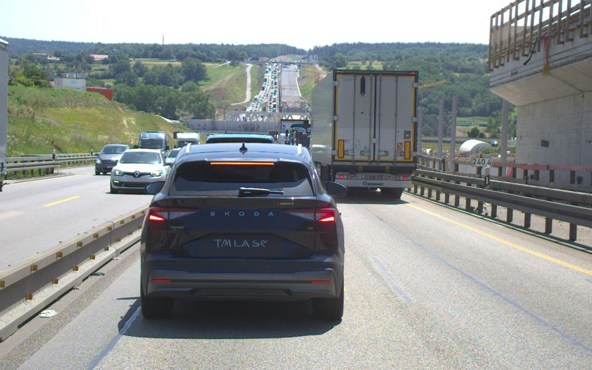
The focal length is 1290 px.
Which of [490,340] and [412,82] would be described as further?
[412,82]

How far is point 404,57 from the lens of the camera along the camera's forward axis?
39079 millimetres

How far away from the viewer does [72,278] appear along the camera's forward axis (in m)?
14.1

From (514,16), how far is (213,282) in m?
36.6

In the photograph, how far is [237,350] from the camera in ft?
33.2

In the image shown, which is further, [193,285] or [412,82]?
[412,82]

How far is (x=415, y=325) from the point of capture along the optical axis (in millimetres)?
11547

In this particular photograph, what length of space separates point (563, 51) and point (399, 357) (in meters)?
29.2

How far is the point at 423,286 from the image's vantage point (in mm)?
14958

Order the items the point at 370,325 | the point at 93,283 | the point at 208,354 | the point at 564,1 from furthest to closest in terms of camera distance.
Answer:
the point at 564,1, the point at 93,283, the point at 370,325, the point at 208,354

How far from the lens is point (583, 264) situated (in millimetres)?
18516

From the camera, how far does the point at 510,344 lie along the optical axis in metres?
10.5

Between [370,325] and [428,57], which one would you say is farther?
[428,57]

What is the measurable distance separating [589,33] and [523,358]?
26.2 meters

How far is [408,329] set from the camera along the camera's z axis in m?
11.2

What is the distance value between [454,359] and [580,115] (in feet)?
104

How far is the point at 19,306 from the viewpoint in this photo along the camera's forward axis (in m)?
11.0

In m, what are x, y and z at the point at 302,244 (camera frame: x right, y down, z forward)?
(0.05, 0.49, 10.59)

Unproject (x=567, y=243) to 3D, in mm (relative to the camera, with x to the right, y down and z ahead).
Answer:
(4775, 1032, 22813)

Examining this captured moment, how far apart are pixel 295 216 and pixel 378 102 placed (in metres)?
28.8

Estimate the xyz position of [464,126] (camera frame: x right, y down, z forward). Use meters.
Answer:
(8.93, -3.07, 68.62)

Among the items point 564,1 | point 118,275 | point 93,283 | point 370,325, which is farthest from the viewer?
point 564,1

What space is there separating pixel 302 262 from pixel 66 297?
349 cm
